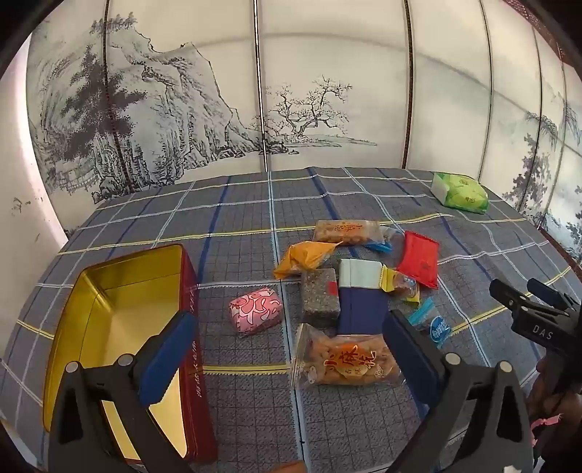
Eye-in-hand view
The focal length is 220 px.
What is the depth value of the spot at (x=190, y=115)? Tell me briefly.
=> Close to 54.4 cm.
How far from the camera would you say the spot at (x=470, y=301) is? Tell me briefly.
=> 21.2 cm or so.
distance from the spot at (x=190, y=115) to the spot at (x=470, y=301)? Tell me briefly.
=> roughly 78.6 cm
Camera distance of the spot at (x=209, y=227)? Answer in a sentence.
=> The camera is 36.5 cm from the spot at (x=209, y=227).
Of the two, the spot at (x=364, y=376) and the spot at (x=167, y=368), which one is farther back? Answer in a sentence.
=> The spot at (x=364, y=376) is farther.
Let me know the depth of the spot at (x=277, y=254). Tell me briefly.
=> Around 30.4 cm.
